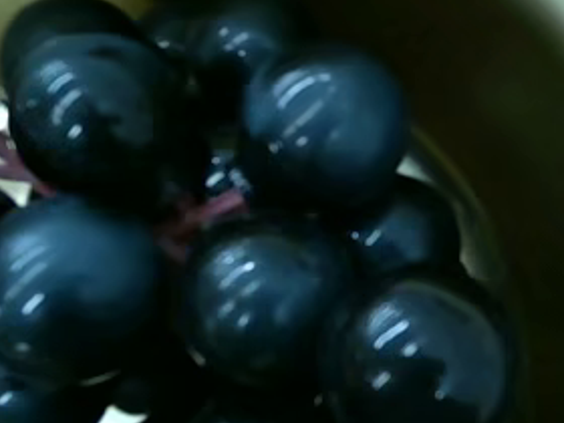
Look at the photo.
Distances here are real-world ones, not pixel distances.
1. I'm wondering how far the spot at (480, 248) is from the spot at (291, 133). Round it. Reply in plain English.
About 0.06 meters apart.
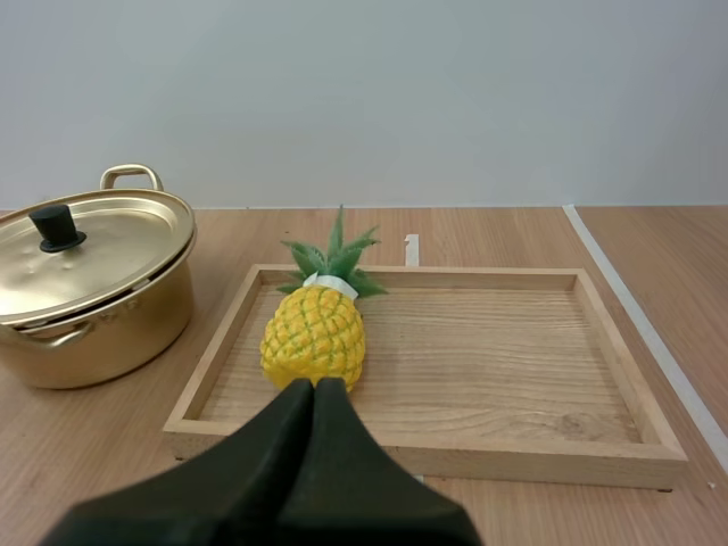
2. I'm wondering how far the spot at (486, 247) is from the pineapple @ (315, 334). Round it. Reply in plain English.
About 0.23 meters apart.
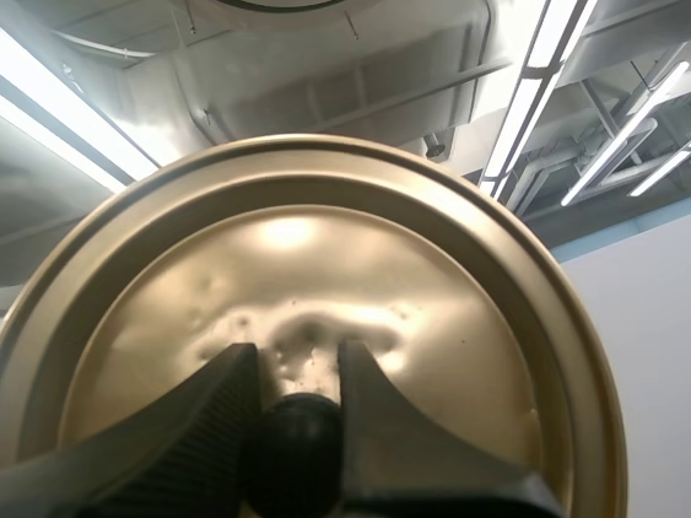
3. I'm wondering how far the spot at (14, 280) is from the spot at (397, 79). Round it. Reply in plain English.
About 2.38 meters apart.
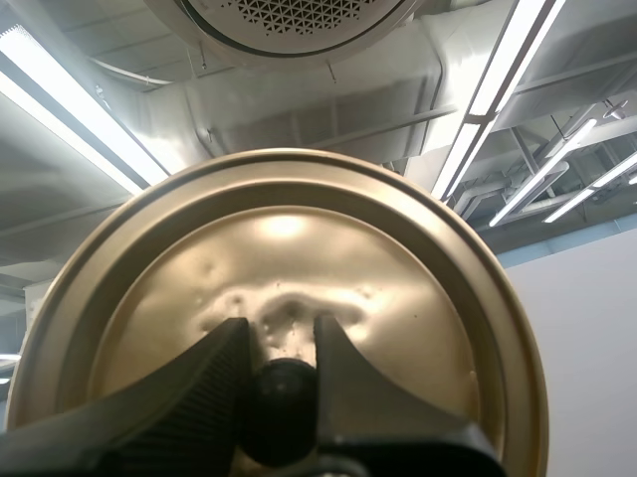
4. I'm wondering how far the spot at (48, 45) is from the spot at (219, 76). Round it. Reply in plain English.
About 0.84 meters apart.
